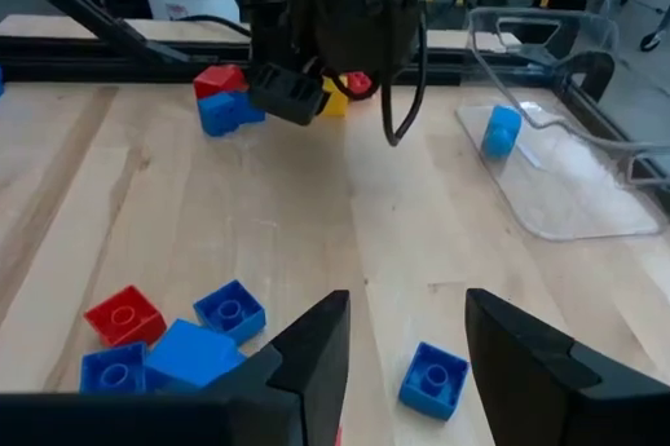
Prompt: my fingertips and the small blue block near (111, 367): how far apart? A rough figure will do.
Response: ~8 in

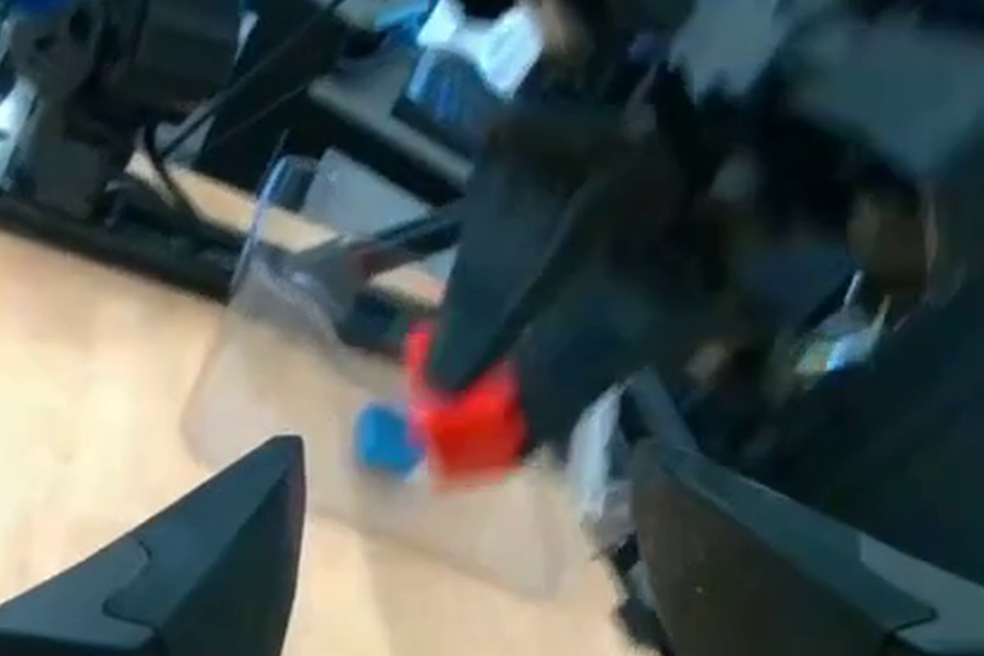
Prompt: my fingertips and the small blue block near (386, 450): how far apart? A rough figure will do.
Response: ~13 in

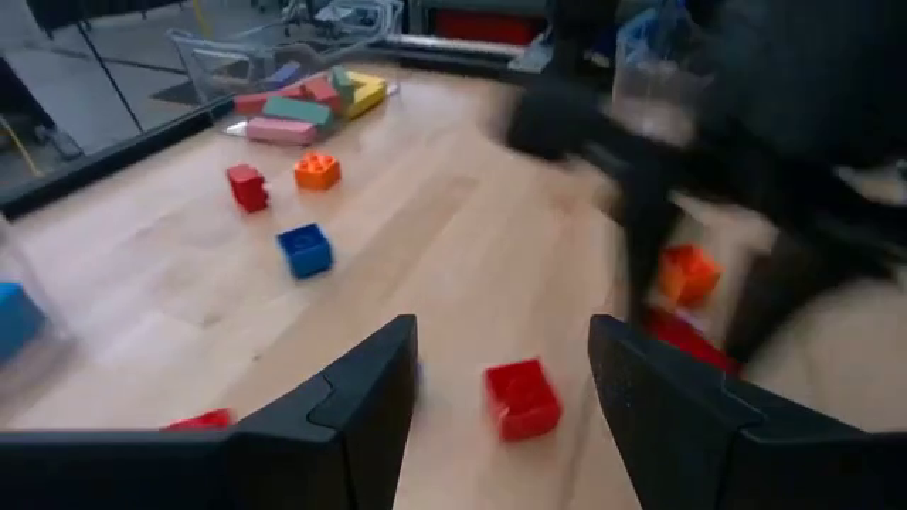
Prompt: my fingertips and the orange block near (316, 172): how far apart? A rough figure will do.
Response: ~14 in

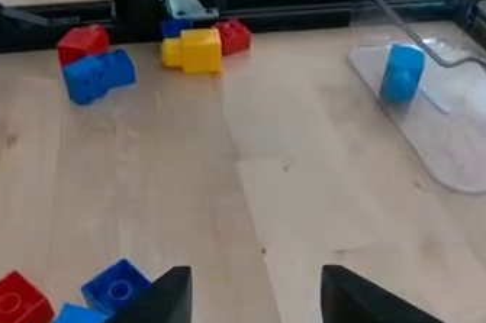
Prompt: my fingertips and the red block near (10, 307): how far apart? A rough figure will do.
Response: ~8 in

